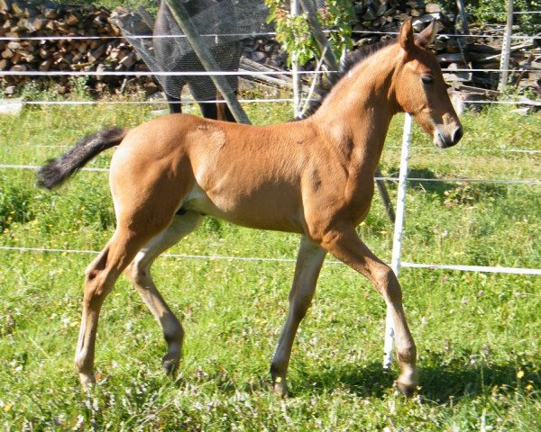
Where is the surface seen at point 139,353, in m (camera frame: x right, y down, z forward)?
(-0.87, 0.91, 5.10)

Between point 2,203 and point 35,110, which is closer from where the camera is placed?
point 2,203

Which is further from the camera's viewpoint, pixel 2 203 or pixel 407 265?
pixel 2 203

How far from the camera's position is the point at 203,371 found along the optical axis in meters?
4.80

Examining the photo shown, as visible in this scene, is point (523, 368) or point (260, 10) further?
point (260, 10)

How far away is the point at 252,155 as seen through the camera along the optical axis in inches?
183

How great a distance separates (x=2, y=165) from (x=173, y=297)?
2790 millimetres

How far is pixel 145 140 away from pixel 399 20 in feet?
30.2

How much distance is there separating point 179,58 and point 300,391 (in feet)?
17.5

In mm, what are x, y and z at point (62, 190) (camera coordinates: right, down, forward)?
(-2047, -253, 7566)

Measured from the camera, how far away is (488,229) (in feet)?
22.6

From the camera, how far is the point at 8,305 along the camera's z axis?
18.8ft

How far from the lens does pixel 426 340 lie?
17.3 feet

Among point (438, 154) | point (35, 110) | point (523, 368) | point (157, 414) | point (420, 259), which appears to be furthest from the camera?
point (35, 110)

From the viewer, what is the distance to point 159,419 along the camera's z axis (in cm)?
405

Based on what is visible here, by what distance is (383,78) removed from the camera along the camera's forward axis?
4.69 m

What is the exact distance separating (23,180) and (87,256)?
1654mm

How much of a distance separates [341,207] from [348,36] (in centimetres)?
314

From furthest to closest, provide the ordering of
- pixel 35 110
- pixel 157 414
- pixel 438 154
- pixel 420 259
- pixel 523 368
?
pixel 35 110 > pixel 438 154 > pixel 420 259 > pixel 523 368 > pixel 157 414

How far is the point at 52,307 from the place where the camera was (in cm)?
580

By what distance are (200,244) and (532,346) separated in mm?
3063

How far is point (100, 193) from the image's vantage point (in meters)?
7.51

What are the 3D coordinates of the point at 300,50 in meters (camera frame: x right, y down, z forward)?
(0.28, -1.51, 7.01)
